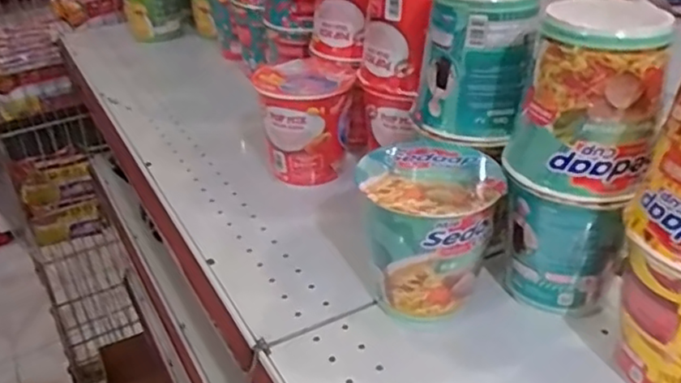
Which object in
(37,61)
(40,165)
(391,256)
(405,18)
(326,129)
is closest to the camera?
(391,256)

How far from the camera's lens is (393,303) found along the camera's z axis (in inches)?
19.41

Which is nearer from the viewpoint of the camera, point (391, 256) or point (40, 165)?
point (391, 256)

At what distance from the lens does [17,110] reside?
3.846 ft

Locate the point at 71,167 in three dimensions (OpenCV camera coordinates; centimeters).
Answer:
(-52.1, -4.6, 125.2)

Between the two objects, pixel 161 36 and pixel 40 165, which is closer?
pixel 161 36

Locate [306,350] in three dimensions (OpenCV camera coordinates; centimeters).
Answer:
(-2.5, 11.7, 47.5)

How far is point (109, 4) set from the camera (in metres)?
1.105

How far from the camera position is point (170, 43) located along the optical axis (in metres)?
1.041

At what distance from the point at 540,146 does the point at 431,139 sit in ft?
0.361

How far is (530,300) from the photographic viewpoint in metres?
0.511

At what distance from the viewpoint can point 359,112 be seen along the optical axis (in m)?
0.725

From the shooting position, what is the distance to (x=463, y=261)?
1.511 feet

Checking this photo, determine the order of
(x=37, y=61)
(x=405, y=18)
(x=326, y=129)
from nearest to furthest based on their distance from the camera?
(x=405, y=18)
(x=326, y=129)
(x=37, y=61)

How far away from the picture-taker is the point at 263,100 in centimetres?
61.5

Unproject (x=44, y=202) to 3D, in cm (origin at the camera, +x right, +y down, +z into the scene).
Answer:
(-58.3, 2.2, 127.4)

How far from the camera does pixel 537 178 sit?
0.459 metres

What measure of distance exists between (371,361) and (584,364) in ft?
0.495

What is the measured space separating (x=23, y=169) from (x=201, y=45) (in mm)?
479

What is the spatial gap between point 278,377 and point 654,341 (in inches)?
9.88

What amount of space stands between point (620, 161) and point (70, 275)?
83.70 inches

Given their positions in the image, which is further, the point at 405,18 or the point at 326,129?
the point at 326,129

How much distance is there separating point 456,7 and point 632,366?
0.277 meters
